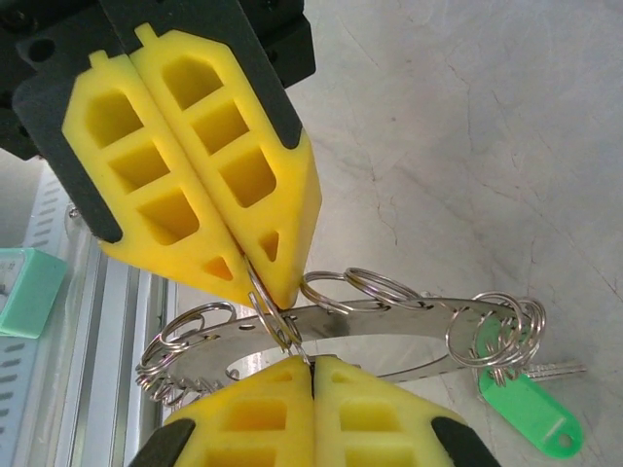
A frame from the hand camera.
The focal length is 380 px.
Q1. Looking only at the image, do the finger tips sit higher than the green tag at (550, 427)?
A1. Yes

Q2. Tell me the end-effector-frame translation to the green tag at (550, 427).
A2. Right 0.100 meters, down 0.069 meters, forward 0.039 meters

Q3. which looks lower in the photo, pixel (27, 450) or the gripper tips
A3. Pixel (27, 450)

